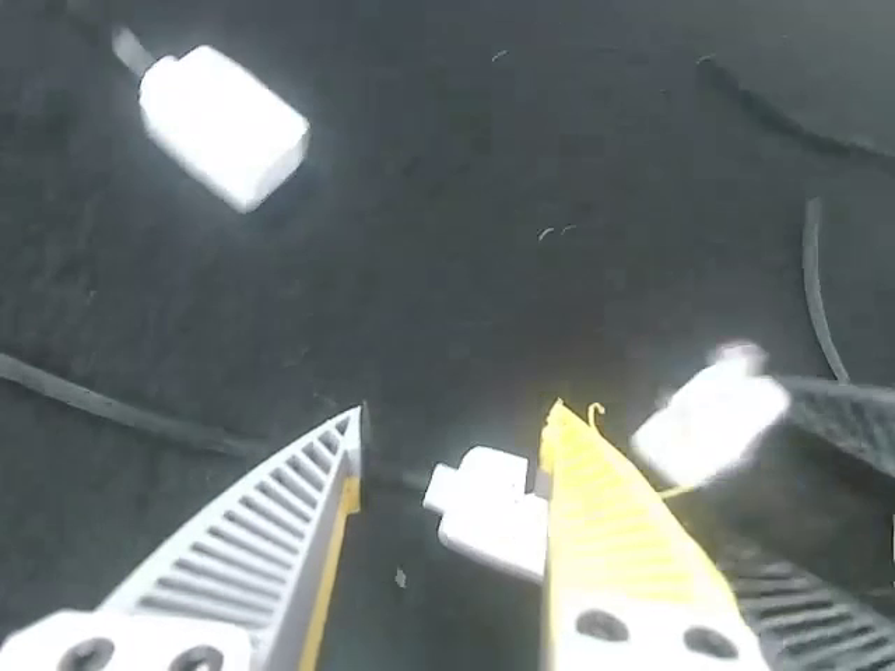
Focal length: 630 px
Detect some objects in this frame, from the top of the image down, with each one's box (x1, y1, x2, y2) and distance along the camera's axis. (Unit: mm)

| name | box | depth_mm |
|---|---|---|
| white plastic connector | [140, 46, 309, 212] | 208 |
| black cable | [696, 55, 895, 169] | 309 |
| black cable | [803, 197, 850, 383] | 270 |
| white plastic connector | [632, 345, 790, 488] | 118 |
| black cable | [0, 354, 270, 459] | 182 |
| white plastic connector | [424, 446, 548, 582] | 183 |

